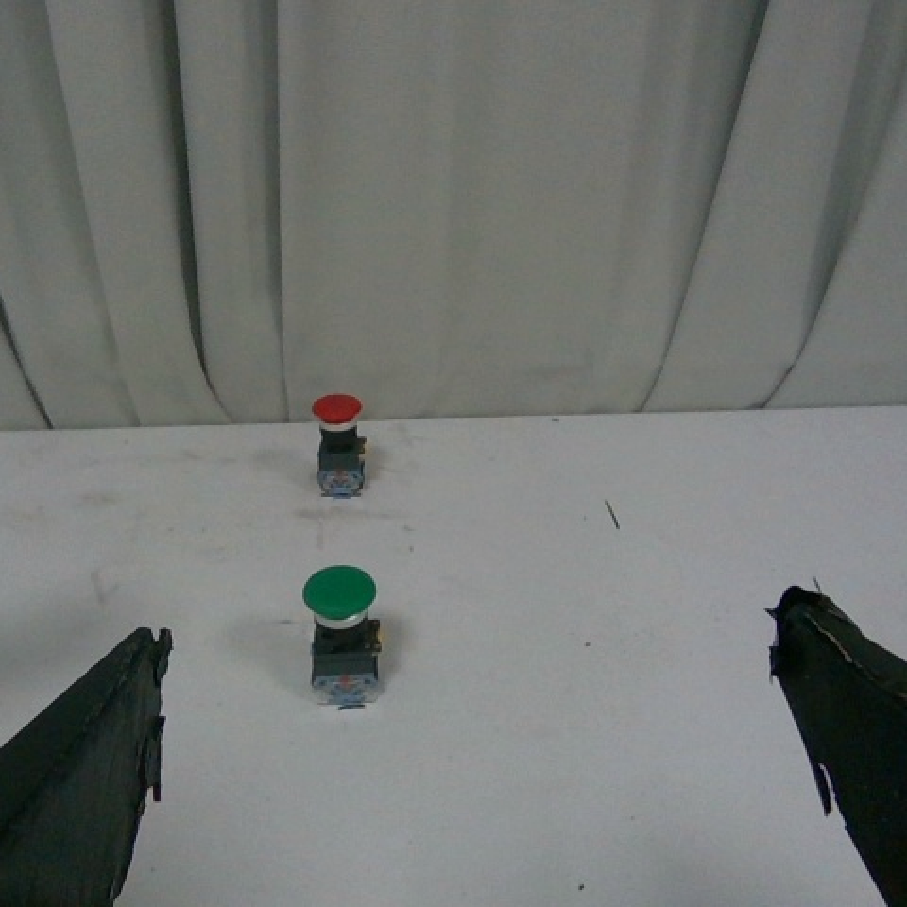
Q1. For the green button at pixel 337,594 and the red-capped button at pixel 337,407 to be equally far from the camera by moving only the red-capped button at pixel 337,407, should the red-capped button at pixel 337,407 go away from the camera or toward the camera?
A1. toward the camera

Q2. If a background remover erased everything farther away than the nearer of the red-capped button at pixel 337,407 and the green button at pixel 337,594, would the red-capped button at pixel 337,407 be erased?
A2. yes

